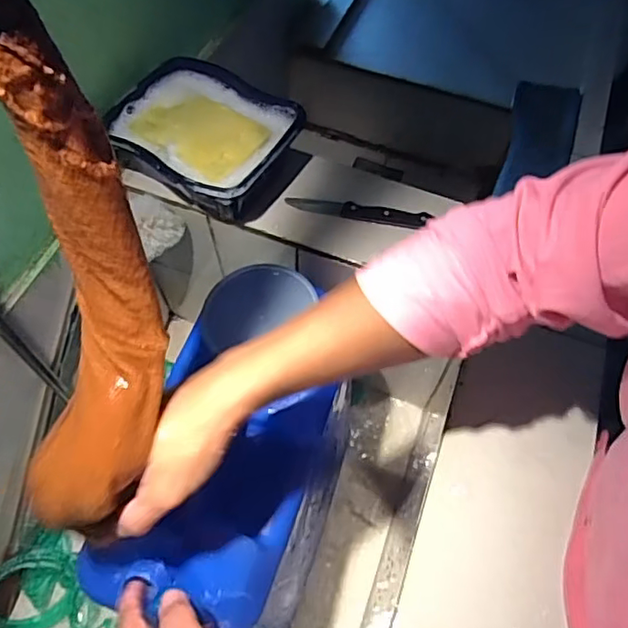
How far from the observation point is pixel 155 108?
676 mm

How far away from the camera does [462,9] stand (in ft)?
4.45

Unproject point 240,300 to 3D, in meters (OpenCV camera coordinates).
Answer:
(-0.070, -0.017, 0.566)

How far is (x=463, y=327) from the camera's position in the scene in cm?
36.6

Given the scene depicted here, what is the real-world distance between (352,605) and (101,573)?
1.461 ft

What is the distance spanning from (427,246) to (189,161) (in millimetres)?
360

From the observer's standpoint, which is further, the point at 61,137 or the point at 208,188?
the point at 208,188

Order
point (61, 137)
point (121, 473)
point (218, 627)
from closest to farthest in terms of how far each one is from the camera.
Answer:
point (61, 137) < point (121, 473) < point (218, 627)

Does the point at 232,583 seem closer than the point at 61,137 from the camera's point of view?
No

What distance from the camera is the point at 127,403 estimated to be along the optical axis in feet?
1.18

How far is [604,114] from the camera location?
99.0 centimetres

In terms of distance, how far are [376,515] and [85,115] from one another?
755 millimetres

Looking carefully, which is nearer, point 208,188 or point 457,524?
point 457,524

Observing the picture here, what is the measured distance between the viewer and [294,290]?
0.57m

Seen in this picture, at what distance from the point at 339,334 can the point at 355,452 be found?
58.2 centimetres

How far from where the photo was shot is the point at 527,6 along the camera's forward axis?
146.1cm

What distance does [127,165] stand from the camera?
717 mm

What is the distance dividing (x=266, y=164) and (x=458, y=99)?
595mm

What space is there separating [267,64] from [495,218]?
32.06 inches

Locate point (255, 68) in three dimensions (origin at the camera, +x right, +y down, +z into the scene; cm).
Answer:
(-10.5, -45.9, 102.7)

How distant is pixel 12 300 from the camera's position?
638 millimetres

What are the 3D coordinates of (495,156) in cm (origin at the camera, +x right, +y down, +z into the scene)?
(37.7, -32.9, 113.8)

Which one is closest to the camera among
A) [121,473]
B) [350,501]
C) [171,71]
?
[121,473]
